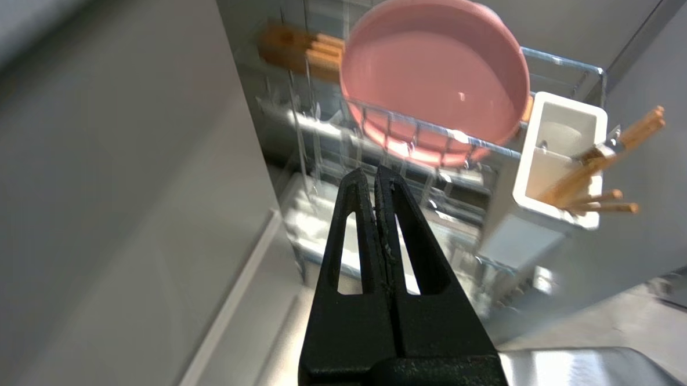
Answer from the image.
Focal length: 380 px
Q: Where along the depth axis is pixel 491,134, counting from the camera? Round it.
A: 47 cm
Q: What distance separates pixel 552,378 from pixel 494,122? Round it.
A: 41 cm
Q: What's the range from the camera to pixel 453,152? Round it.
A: 48 cm
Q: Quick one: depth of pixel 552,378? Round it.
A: 58 cm
